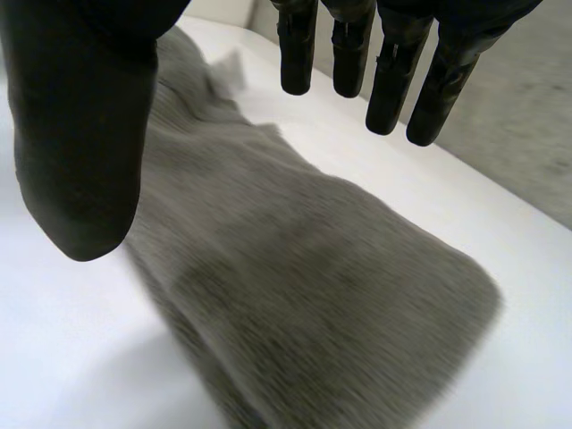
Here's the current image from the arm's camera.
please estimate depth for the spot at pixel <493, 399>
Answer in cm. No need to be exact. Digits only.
23
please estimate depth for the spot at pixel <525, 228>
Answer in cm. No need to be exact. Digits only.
50
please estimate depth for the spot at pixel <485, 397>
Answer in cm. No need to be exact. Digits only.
23
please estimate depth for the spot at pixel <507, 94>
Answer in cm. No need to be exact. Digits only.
59
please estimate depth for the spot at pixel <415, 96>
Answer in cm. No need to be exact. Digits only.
69
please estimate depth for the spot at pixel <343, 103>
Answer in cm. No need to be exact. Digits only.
67
